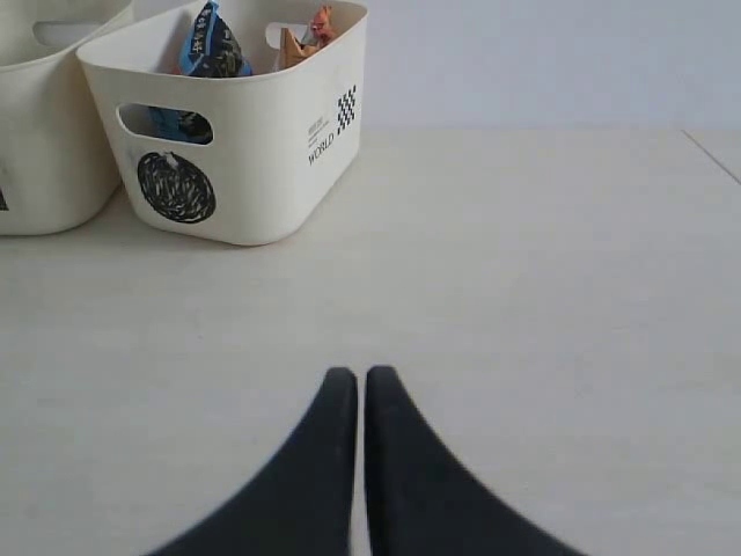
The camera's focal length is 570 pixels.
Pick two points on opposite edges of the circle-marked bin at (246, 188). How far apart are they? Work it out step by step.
Real size ≈ 22.9 cm
Edge pixels: (104, 122), (359, 122)
Size in pixels = 359 - 104 = 255 px
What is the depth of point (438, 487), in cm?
7.4
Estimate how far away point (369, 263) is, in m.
0.451
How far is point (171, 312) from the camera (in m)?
0.404
